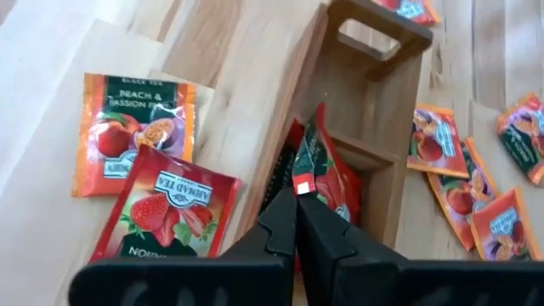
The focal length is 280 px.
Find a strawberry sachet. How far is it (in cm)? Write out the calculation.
Pixel: (174, 204)
Opposite edges: (117, 202), (220, 240)
Size in pixels = sqrt((220 - 117)^2 + (240 - 202)^2) = 110 px
Physical size ≈ 6.4 cm
Distance = focal length * physical size / size in pixels = 280 * 6.4 / 110 = 16.3 cm
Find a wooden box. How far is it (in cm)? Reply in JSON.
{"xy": [352, 76], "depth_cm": 21.0}
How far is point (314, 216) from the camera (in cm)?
8.0
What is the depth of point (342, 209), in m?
0.139
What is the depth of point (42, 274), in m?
0.146
